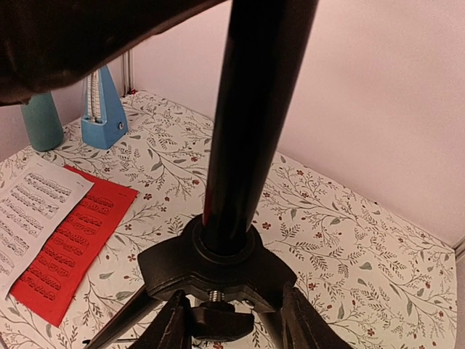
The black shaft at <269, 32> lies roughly 3.7 inches from the fingertips.
